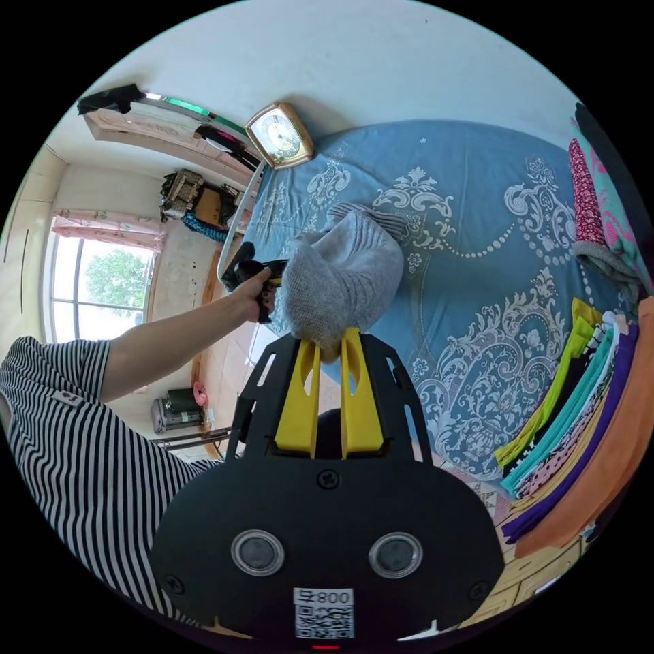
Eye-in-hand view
Prompt: Am I right that the spot at pixel (351, 193) is closer to the camera than the spot at pixel (182, 213), or not? (Y/N)
Response: Y

Prompt: Am I right that the spot at pixel (415, 349) is closer to the camera than the spot at pixel (197, 209), or not? (Y/N)
Response: Y

Prompt: Am I right that the spot at pixel (452, 400) is closer to the camera than the spot at pixel (414, 212), or not? (Y/N)
Response: Y

